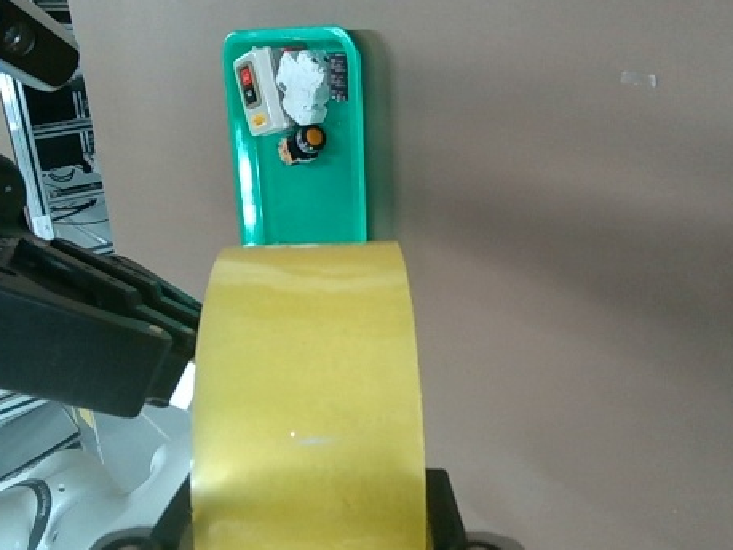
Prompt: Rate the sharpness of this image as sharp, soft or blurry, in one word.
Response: Soft

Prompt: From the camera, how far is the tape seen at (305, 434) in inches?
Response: 5.2 inches.

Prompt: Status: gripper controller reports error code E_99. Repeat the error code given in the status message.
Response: E_99

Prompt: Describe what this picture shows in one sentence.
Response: A large roll of yellow tape fills the foreground over a brownish-grey surface, with a green tray of small objects behind it and black and white robotic equipment on the left.

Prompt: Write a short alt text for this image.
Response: A yellow roll held close to the camera, with a green tray of small items beyond it.

